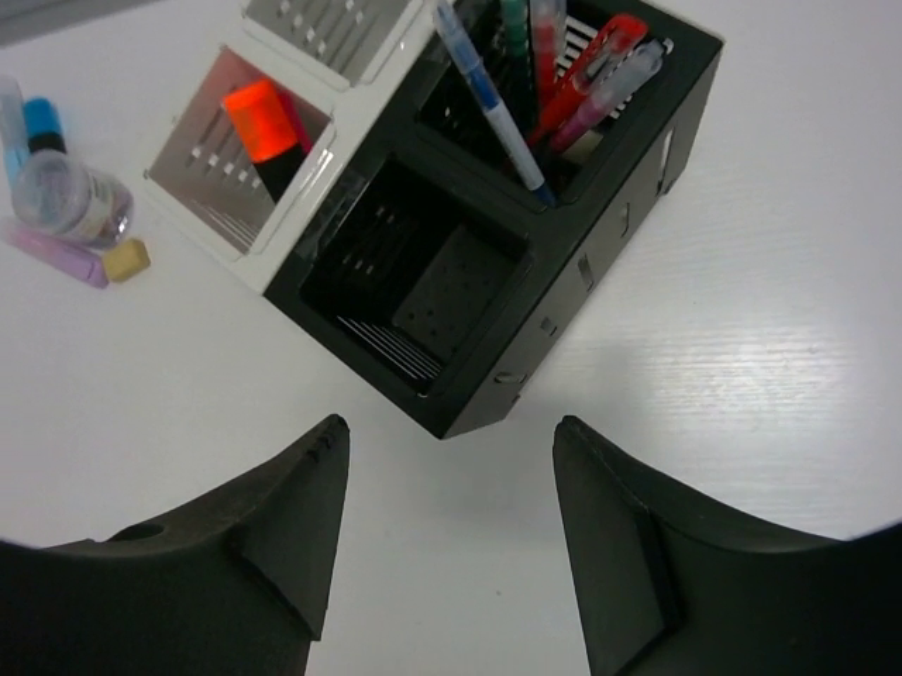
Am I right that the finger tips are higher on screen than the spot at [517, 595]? Yes.
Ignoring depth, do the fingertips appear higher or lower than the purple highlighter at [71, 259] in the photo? The fingertips are lower in the photo.
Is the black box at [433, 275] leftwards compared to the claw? Yes.
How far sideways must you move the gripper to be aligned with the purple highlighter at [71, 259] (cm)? 29.9 cm left to line up with the purple highlighter at [71, 259].
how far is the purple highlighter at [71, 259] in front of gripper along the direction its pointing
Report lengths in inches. About 10.1 in, forward only.
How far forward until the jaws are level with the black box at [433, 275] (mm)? The black box at [433, 275]: 176 mm.
